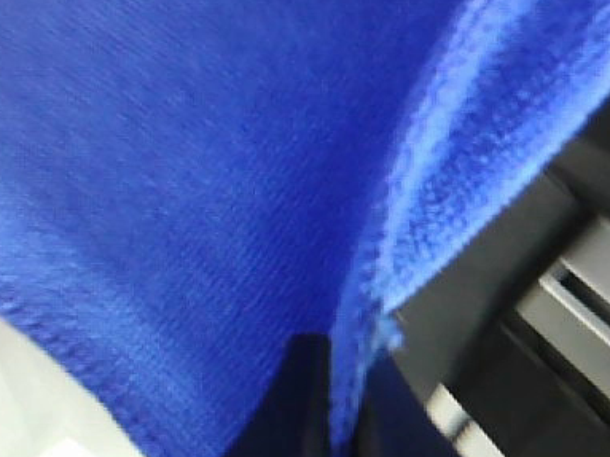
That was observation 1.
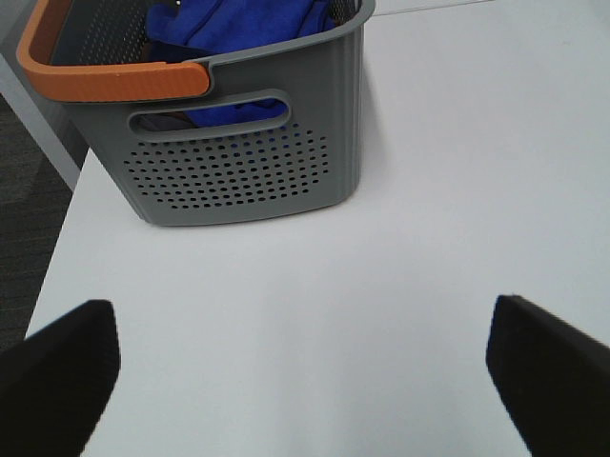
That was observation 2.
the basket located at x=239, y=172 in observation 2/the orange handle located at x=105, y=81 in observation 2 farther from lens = basket
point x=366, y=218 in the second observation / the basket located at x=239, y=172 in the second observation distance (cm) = 13.5
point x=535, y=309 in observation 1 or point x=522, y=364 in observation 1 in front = point x=522, y=364 in observation 1
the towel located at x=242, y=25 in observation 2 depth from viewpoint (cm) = 54.7
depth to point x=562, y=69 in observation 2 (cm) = 56.5
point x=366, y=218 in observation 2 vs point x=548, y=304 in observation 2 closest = point x=548, y=304 in observation 2
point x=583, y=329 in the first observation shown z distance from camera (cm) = 37.9
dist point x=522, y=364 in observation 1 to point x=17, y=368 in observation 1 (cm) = 56.1
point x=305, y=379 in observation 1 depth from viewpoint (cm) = 10.1
